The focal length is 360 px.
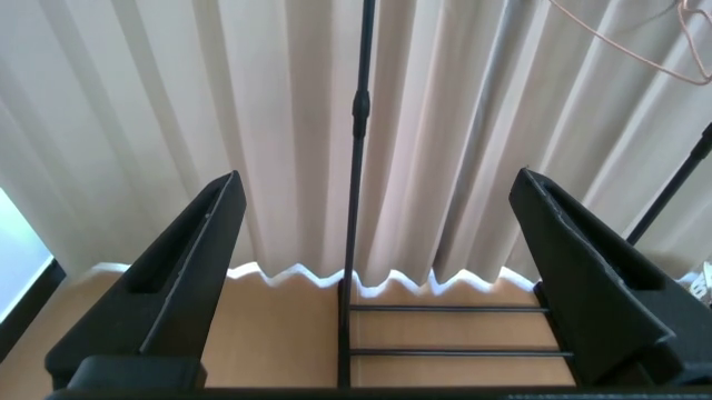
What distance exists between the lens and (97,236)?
4.229 feet

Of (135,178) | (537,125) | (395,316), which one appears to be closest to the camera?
(537,125)

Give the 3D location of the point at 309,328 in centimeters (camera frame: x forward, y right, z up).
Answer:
(127.8, -15.1, -45.0)

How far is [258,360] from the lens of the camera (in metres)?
1.18

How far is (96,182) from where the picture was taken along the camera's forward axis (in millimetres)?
1130

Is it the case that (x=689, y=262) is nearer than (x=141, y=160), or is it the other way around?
(x=141, y=160)

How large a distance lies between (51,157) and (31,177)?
11.9 centimetres

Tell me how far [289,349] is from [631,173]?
1.23m

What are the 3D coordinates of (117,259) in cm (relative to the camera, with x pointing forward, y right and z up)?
(138.8, -90.1, -22.7)

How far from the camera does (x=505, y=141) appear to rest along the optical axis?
1.06 m

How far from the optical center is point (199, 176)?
1117 millimetres

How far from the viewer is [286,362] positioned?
1179mm

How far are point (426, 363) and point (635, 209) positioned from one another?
85.7 centimetres

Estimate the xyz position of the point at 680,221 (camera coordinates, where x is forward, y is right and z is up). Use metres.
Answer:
(1.223, 1.106, -0.073)

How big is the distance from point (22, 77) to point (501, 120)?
122.0 cm

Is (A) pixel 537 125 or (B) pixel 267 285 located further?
(B) pixel 267 285

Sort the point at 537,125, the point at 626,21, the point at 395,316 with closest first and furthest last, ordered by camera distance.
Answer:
the point at 626,21 < the point at 537,125 < the point at 395,316

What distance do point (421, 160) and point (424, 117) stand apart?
14.2 cm

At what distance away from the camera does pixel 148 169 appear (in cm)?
110.4

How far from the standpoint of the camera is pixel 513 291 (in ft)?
4.72

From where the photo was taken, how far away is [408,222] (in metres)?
1.27

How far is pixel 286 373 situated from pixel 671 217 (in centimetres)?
138.7

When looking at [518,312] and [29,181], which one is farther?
[518,312]
